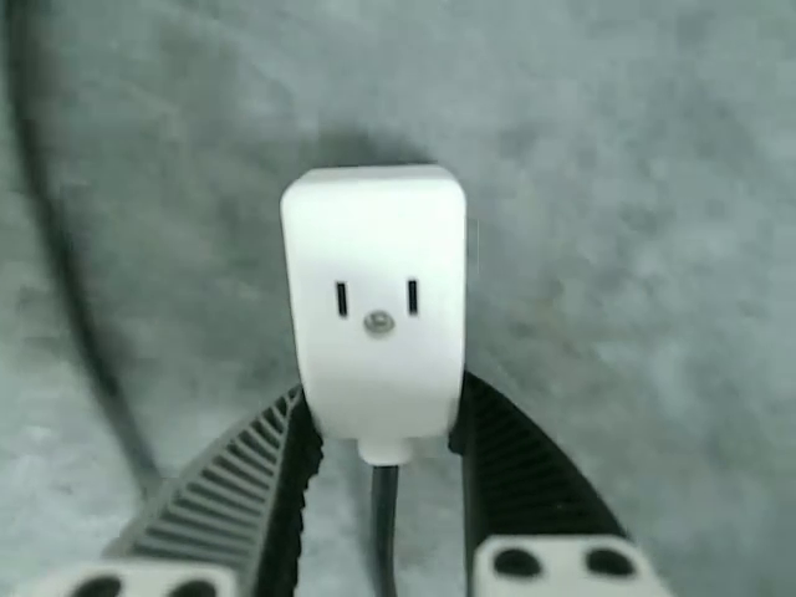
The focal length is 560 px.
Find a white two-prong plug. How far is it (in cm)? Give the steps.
Pixel: (374, 235)
Edges: (293, 318), (465, 313)
Apparent size = √((465 - 293)² + (318 - 313)²) = 172 px
True size ≈ 3.0 cm
Depth = focal length × true size / apparent size = 560 × 3.0 / 172 = 9.8 cm
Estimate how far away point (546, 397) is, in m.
0.124
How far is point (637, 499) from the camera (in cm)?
13.4
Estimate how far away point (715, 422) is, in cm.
12.6
